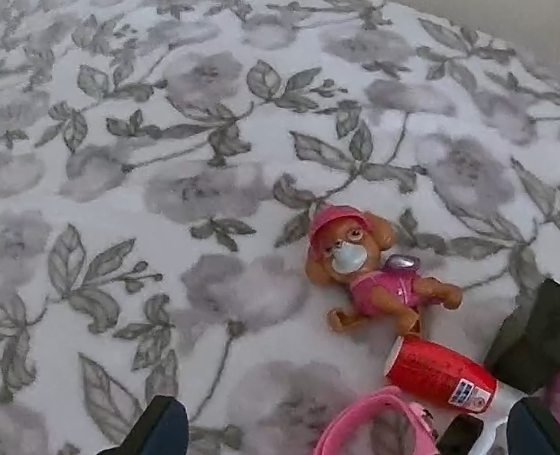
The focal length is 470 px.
The actual distance between the red capsule-shaped toy at (x=443, y=372) and the floral bedspread at (x=40, y=227) is close to 251 mm.
A string stretched from the black charger block at (x=538, y=338) to the spot at (x=28, y=139) would measure 362 mm.
Taking depth into account, the spot at (x=530, y=450) and the spot at (x=332, y=212) are 159 mm apart.
From the lens, the black charger block at (x=538, y=338) is about 175 mm away.
The distance of the spot at (x=380, y=70) from the spot at (x=61, y=306) is about 283 mm.
Measured from the camera, the closer of the spot at (x=249, y=214) and the red capsule-shaped toy at (x=443, y=372) is the red capsule-shaped toy at (x=443, y=372).
